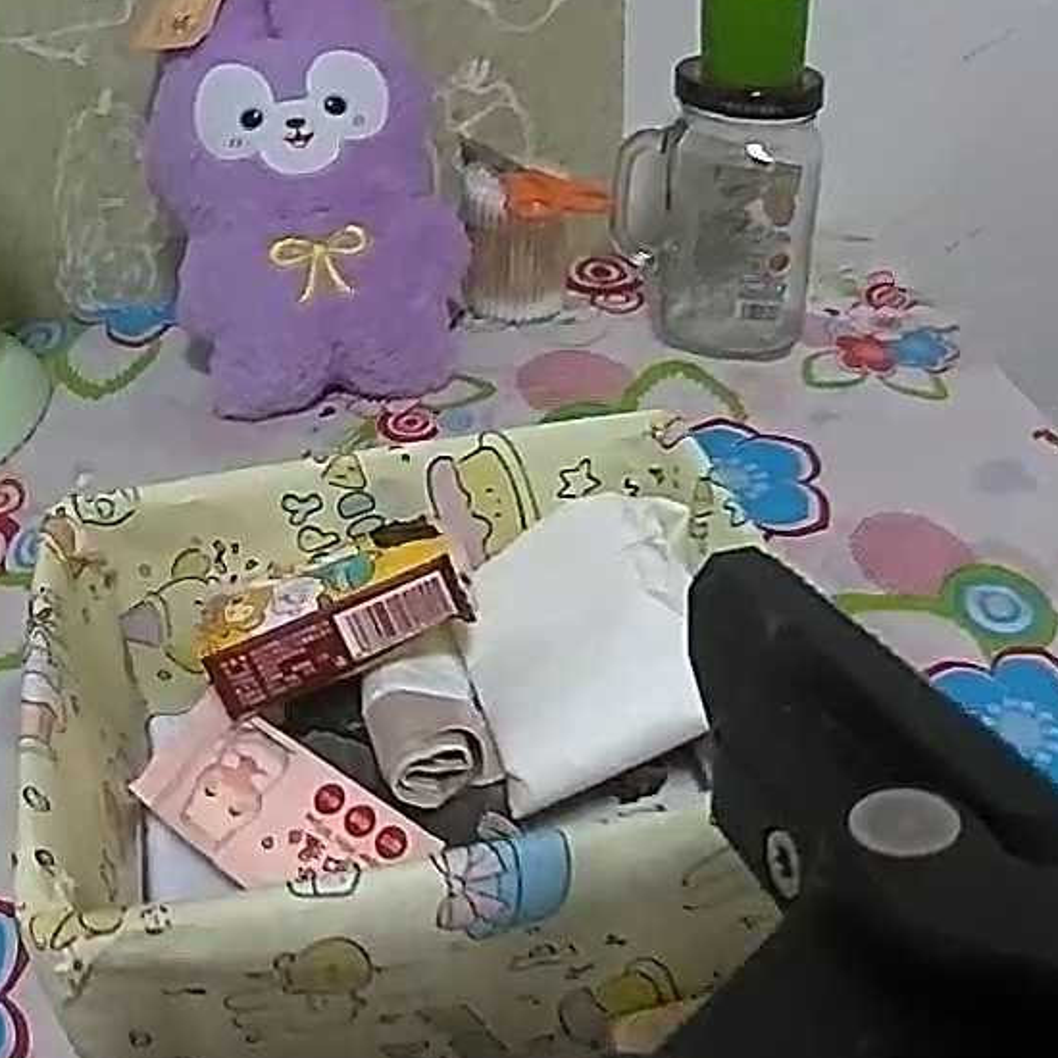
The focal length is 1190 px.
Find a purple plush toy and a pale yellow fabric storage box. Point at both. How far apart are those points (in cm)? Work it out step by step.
Purple plush toy: at (326, 258), depth ≈ 53.2 cm
Pale yellow fabric storage box: at (476, 953), depth ≈ 24.0 cm
Difference in the image plane ≈ 20.5 cm
Depth difference = 53.2 - 24.0 = 29.2 cm
Straight-line distance = √(difference in the image plane² + depth difference²) = √(20.5² + 29.2²) = 35.7 cm
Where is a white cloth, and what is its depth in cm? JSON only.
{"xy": [581, 676], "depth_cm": 30.8}
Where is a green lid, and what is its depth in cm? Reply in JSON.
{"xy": [753, 6], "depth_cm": 49.7}
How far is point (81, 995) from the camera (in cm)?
22.2
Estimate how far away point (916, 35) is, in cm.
64.5
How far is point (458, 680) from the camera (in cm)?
32.2
